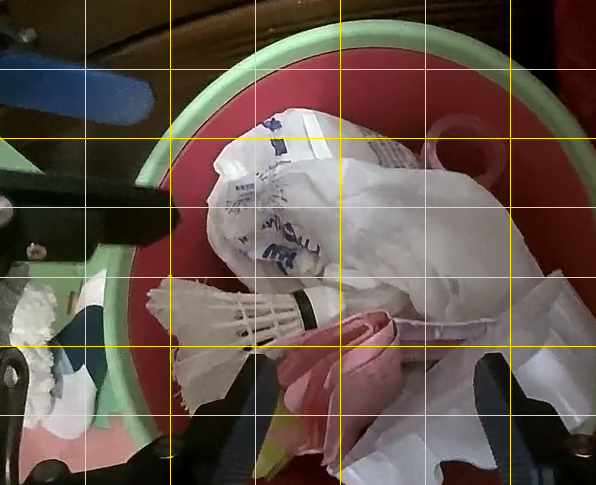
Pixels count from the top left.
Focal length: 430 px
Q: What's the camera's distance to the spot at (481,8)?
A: I'd say 20.5 cm.
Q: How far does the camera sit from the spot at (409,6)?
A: It's roughly 21.0 cm from the lens.
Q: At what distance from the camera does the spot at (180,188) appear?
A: Its depth is about 22.4 cm.
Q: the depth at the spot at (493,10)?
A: Maybe 20.5 cm.
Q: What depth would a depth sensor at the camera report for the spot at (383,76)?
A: 21.5 cm.
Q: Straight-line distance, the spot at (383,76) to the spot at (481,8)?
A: That's roughly 7.3 cm.
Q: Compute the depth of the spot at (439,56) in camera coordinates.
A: 19.1 cm or so.
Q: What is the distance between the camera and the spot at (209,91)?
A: Approximately 22.4 cm.
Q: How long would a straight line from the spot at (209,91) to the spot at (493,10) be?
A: 16.5 cm or so.
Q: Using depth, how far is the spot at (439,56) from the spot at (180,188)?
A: approx 14.7 cm
